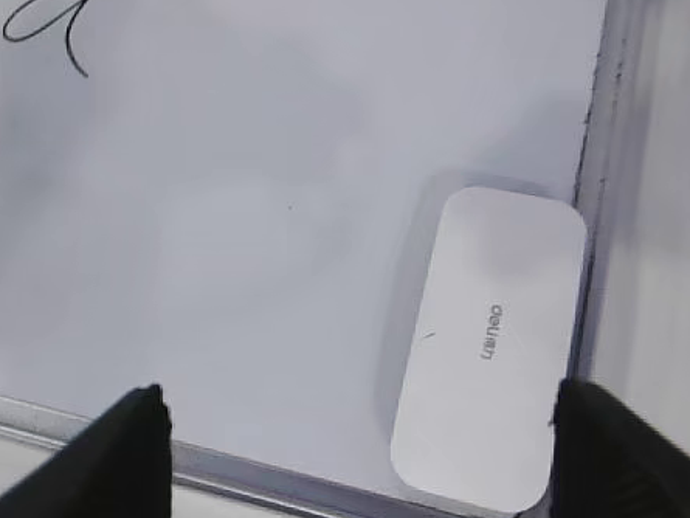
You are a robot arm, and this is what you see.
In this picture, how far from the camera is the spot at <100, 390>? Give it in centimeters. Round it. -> 34 centimeters
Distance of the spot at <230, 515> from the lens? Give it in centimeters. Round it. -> 33 centimeters
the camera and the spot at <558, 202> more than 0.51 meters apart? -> No
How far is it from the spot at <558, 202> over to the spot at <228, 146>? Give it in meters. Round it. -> 0.16 meters
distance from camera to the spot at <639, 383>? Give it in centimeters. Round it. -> 32 centimeters
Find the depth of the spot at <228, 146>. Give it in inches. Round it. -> 15 inches
